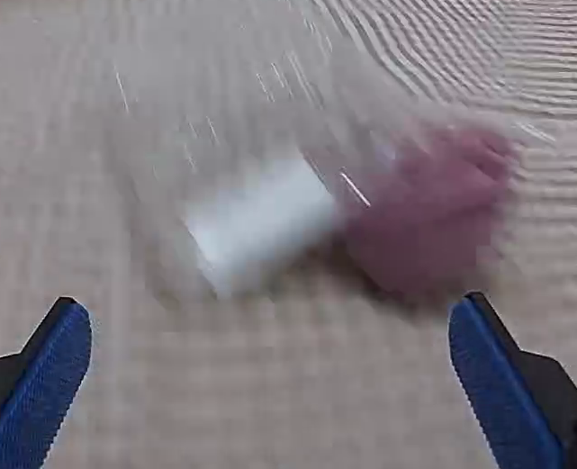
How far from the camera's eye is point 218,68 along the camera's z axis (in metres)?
0.291

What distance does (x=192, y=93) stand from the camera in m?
0.271

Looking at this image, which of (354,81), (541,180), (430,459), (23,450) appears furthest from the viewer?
(354,81)

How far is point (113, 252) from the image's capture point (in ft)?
0.652

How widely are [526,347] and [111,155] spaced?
0.186 meters

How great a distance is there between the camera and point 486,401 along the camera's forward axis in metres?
0.094

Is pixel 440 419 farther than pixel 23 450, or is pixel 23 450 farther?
pixel 440 419

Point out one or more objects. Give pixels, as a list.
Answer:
- clear bottle [237, 186]

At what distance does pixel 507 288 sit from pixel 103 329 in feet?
0.475

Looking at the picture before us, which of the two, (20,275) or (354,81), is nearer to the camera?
(20,275)

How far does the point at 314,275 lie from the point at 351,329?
2.5 cm

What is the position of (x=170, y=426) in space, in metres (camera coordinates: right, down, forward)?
(-0.034, 0.058, 0.156)

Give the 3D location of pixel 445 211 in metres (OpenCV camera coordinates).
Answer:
(0.050, -0.007, 0.172)

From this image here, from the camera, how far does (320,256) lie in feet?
0.668

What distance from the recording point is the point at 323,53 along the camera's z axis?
313 millimetres

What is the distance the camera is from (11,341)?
17.1cm

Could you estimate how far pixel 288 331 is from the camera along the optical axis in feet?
0.594

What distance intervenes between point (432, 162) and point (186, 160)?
107 millimetres
